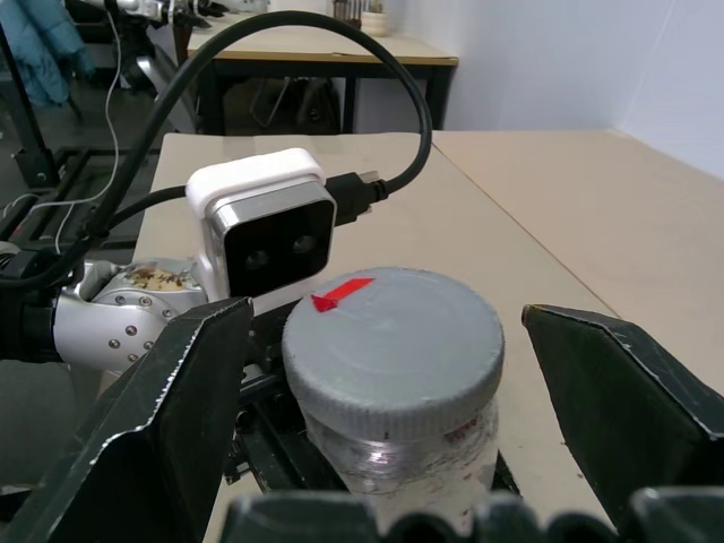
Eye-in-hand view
- farthest of point (x=330, y=388) and point (x=125, y=337): point (x=125, y=337)
- depth of point (x=91, y=365): 245 mm
- real distance point (x=334, y=408) to point (x=91, y=365): 219 mm
- more remote of point (x=127, y=300) and point (x=444, y=492): point (x=127, y=300)
- point (x=334, y=408) depth value: 81 mm
- camera-to-point (x=186, y=503) distance: 64 mm
